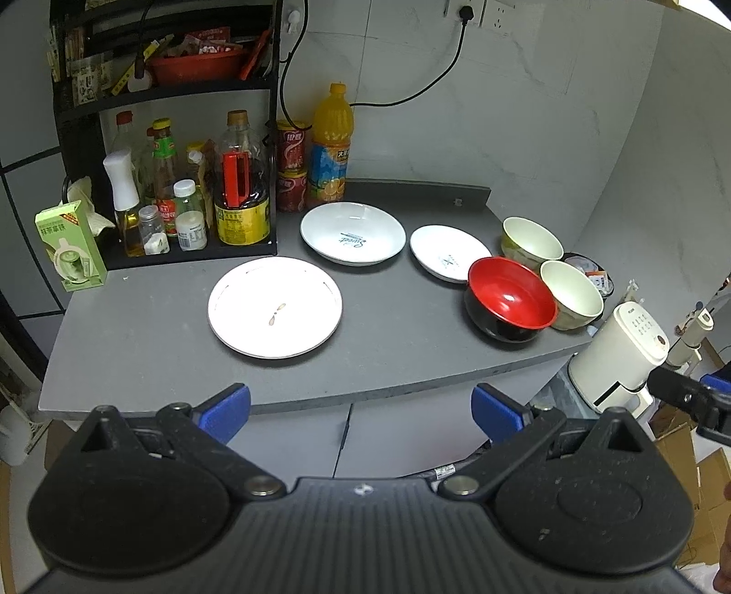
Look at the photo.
<question>More than 200 centimetres between the camera and the spot at pixel (463,259)?
(A) No
(B) Yes</question>
<answer>A</answer>
<question>Give me the range from the camera to the spot at pixel (309,346).
(A) 10.2 centimetres
(B) 21.3 centimetres
(C) 44.4 centimetres</question>
<answer>C</answer>
<question>What's the depth of the spot at pixel (499,188) in this frame?
(A) 86.3 centimetres
(B) 302.7 centimetres
(C) 199.2 centimetres
(D) 131.1 centimetres</question>
<answer>A</answer>
<question>Quick one: the spot at pixel (96,346) or the spot at pixel (641,406), which is farther out from the camera?
(A) the spot at pixel (96,346)
(B) the spot at pixel (641,406)</question>
<answer>B</answer>
<question>Check if the spot at pixel (636,174) is closer to camera than the spot at pixel (363,74).
(A) Yes
(B) No</question>
<answer>B</answer>
